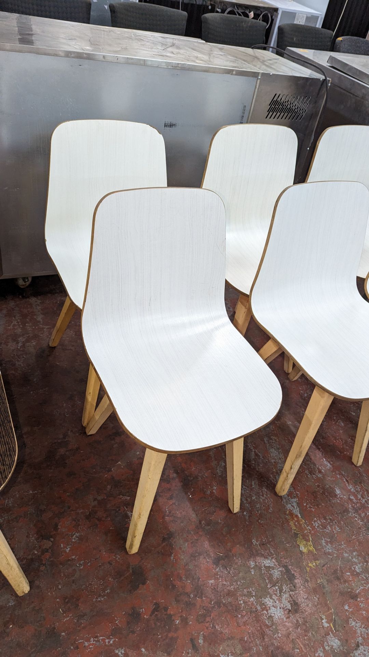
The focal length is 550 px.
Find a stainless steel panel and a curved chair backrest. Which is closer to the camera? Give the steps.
Stainless steel panel: pixel (291, 110), depth ≈ 202.6 cm
Curved chair backrest: pixel (89, 181), depth ≈ 153.3 cm
Comparison: 153.3 < 202.6
Closer to the camera: curved chair backrest
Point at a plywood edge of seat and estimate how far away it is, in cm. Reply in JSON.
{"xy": [190, 449], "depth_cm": 108.7}
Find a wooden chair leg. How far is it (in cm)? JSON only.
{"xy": [304, 437], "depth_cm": 137.7}
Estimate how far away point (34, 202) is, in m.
1.767
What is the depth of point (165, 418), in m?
1.134
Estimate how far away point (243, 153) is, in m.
1.674
